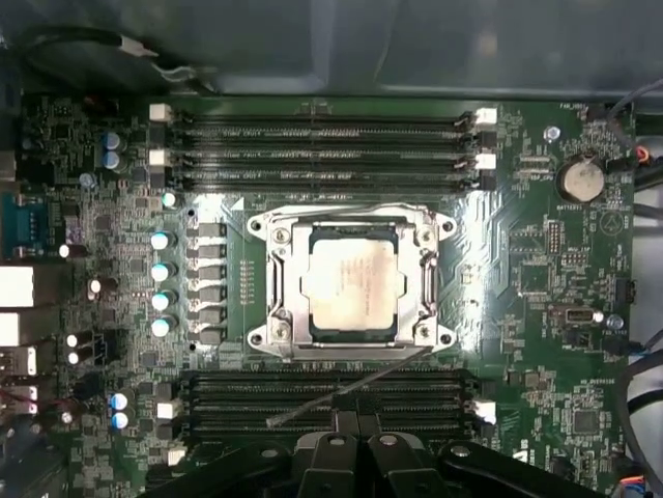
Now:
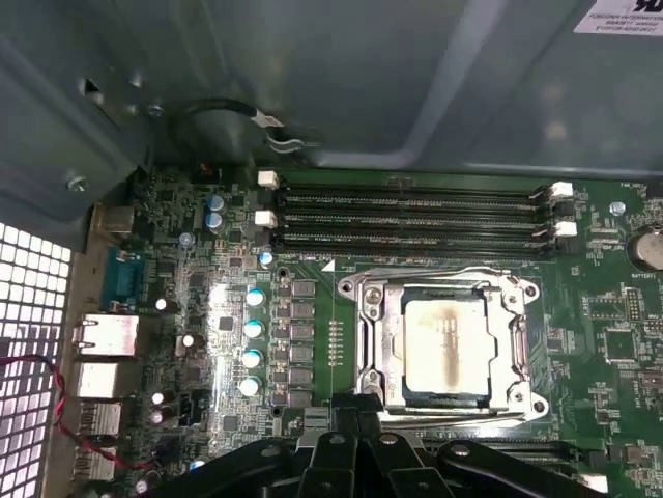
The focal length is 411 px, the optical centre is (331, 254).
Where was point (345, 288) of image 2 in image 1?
[254, 228]
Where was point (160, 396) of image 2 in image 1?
[74, 339]
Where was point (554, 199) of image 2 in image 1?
[476, 128]
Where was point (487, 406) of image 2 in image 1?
[393, 340]
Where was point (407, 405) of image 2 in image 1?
[315, 340]
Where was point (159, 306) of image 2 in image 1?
[62, 253]
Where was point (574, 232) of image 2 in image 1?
[493, 166]
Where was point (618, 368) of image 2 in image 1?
[530, 301]
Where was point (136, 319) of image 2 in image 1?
[31, 270]
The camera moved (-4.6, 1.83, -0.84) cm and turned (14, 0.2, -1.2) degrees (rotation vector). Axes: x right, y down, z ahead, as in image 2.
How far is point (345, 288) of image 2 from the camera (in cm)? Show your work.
Match in image 1: (254, 228)
Lens distortion: small
Without the rotation = (254, 228) rotated by (-14, -0.2, 1.2) degrees = (251, 328)
Disparity in x = 251 - 345 = -94 px
Pixels from centre = 251 - 331 = -80 px
Depth = (focal length · move right - pixels from centre · move ahead) / disparity = (411 · (-4.6) - (-80) · (-0.84)) / (-94) = (-1890.6 - 67.2) / (-94) = -1957.8 / (-94) = 20.8 cm
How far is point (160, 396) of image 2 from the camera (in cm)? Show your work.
Match in image 1: (74, 339)
Lens distortion: small
Without the rotation = (74, 339) rotated by (-14, -0.2, 1.2) degrees = (47, 446)
Disparity in x = 47 - 160 = -113 px
Pixels from centre = 47 - 331 = -284 px
Depth = (focal length · move right - pixels from centre · move ahead) / disparity = (411 · (-4.6) - (-284) · (-0.84)) / (-113) = (-1890.6 - 238.56) / (-113) = -2129.16 / (-113) = 18.8 cm
